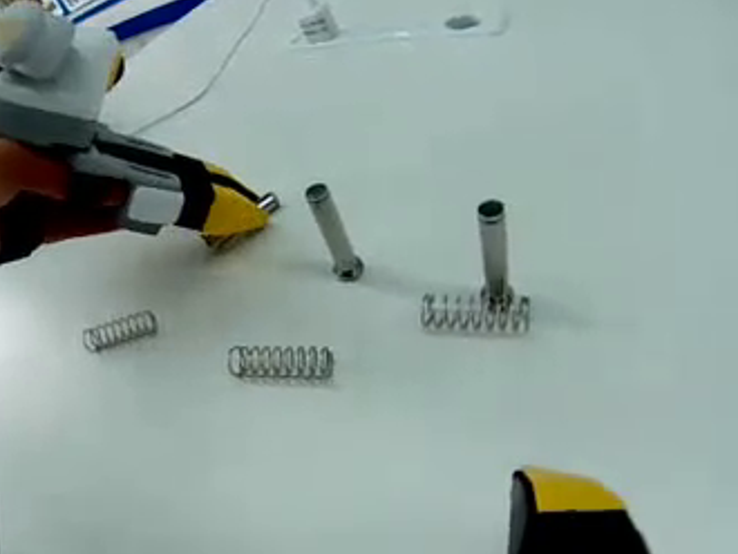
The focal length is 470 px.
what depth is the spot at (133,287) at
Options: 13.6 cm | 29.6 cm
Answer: 29.6 cm
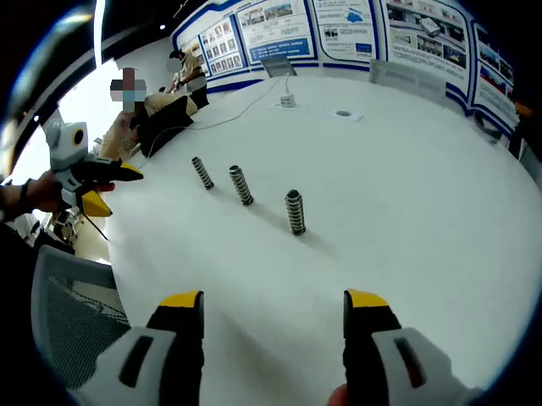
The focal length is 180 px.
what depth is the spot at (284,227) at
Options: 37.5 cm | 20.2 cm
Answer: 20.2 cm
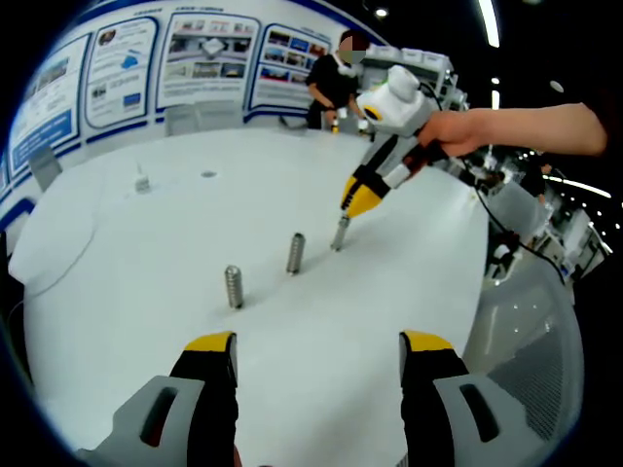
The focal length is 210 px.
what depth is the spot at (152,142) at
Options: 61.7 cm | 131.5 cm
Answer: 61.7 cm
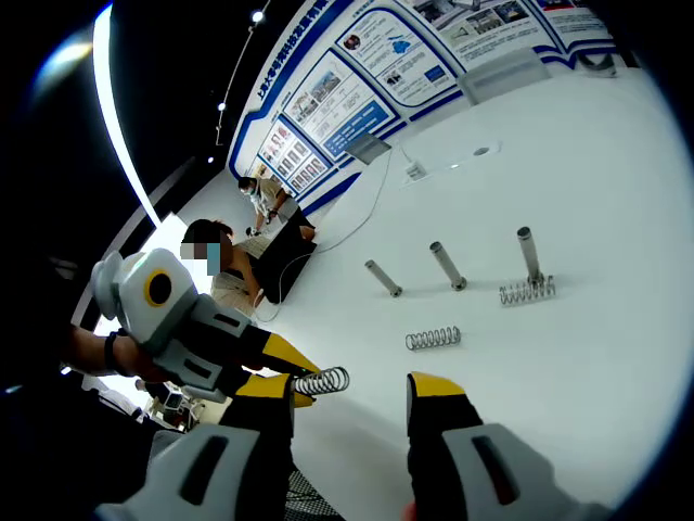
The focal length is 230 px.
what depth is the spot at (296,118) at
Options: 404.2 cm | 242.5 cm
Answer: 242.5 cm
